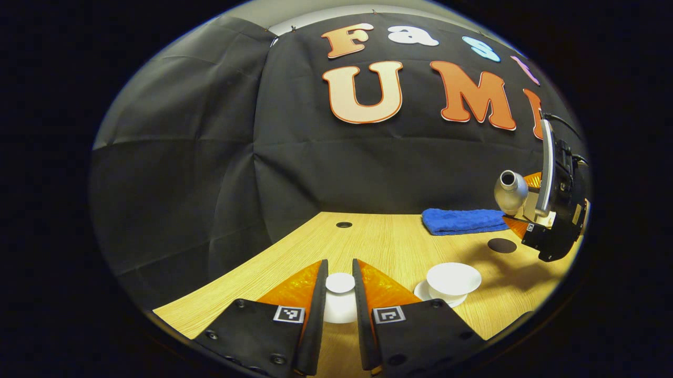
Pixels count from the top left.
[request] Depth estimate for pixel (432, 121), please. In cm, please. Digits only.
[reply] 49.3
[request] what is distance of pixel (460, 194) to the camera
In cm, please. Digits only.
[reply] 53.3
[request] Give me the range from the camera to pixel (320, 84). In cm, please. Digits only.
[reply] 54.6
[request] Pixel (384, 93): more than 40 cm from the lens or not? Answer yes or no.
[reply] yes
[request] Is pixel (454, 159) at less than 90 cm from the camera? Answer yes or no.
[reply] yes
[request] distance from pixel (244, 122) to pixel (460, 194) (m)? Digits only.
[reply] 0.920
